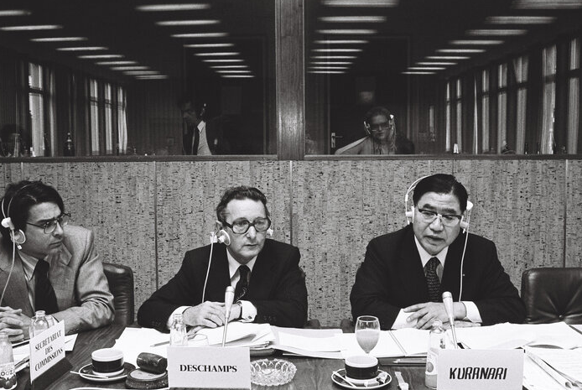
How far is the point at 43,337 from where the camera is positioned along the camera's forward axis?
1.57 meters

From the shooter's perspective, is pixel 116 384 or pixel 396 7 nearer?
pixel 116 384

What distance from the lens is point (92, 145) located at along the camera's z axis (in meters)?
3.66

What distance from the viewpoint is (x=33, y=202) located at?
2.41m

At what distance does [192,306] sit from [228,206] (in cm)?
45

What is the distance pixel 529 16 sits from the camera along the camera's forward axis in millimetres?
4004

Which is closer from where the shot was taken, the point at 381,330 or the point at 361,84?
the point at 381,330

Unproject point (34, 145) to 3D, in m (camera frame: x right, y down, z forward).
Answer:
(-1.63, -0.31, 3.69)

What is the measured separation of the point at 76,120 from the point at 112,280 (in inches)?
66.8

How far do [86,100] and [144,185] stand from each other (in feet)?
3.10

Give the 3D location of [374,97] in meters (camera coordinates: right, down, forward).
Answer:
(0.59, -0.69, 4.17)

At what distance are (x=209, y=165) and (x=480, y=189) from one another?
1.58 meters

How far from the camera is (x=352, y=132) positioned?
3701mm

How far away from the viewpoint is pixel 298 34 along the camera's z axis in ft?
11.1

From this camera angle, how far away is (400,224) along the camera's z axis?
11.2 ft

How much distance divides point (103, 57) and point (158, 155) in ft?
4.00

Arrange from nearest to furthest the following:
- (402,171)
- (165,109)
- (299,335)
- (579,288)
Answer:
(299,335) → (579,288) → (402,171) → (165,109)

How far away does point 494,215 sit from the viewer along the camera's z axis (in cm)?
342

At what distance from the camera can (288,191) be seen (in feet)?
11.1

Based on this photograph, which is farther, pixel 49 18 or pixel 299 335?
pixel 49 18

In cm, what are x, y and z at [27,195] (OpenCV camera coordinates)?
(-110, 0, 242)

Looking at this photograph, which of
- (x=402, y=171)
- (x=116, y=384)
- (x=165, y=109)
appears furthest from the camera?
(x=165, y=109)

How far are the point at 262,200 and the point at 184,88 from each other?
6.28ft
